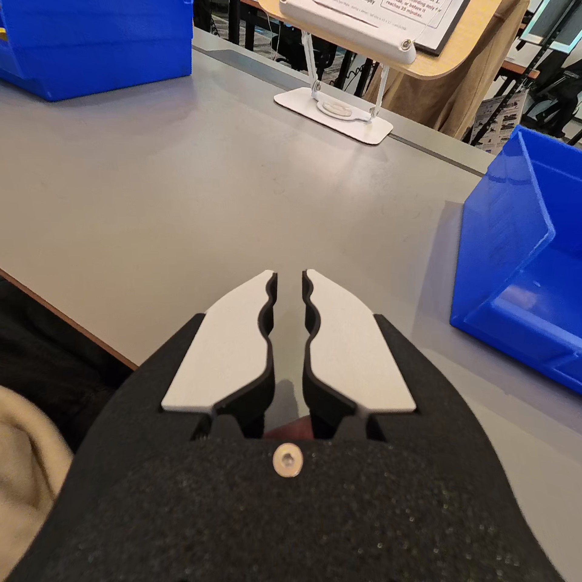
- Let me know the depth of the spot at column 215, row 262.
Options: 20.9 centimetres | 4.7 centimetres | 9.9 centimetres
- 20.9 centimetres
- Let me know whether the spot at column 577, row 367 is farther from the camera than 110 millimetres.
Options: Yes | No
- Yes
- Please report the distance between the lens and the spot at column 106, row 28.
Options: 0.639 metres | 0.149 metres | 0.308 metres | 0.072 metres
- 0.308 metres
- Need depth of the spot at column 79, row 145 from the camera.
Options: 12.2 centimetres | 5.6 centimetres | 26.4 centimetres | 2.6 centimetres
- 26.4 centimetres
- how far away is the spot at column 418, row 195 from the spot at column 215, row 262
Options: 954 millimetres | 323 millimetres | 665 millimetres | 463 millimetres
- 323 millimetres
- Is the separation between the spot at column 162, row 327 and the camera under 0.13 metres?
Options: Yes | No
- No
